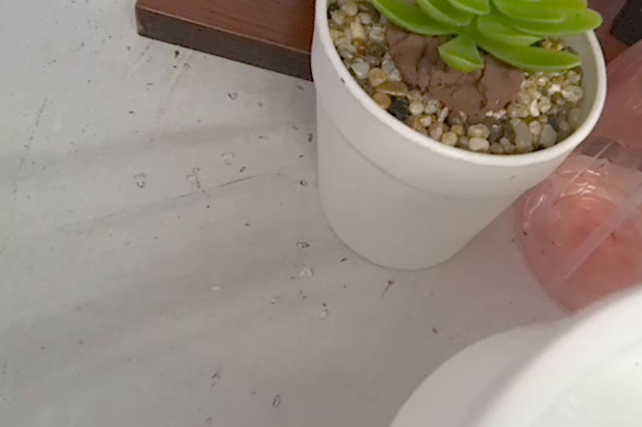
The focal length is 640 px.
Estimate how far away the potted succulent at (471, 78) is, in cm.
20.0
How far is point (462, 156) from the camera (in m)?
0.18
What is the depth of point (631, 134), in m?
0.22
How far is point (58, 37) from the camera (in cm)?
26.2
